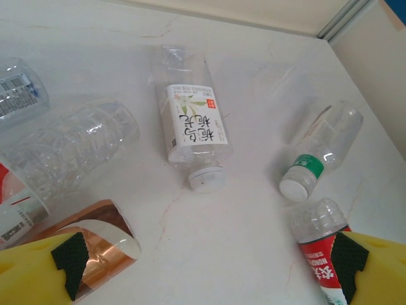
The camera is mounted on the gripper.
Operator: how far the red-labelled bottle at pixel <320, 244> from the spot at <220, 163>
Robot: 5.9 inches.
Operator: distance from camera to the white-labelled bottle at pixel <193, 127>?
Robot: 10.8 inches.
Operator: Tell me the distance between the camera and the green-labelled bottle at pixel <320, 153>.
Robot: 13.5 inches.
Operator: How far does the camera sit from the gold bottle at pixel <104, 238>?
Robot: 7.0 inches.
Operator: depth of the spot at <268, 223>
Robot: 12.4 inches.
